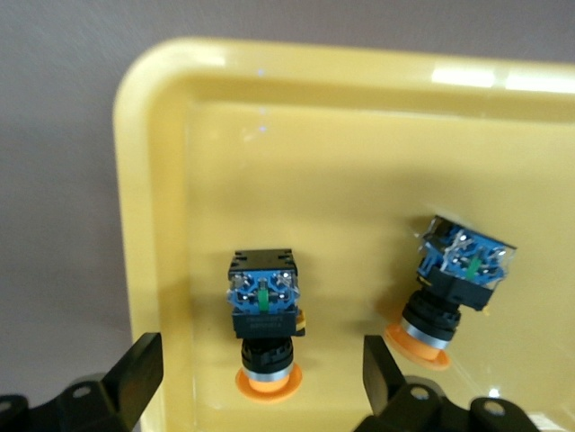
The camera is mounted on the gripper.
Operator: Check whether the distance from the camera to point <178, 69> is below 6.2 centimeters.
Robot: no
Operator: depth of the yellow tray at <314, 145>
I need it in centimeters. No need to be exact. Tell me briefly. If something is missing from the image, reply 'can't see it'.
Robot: 18 centimeters, roughly.
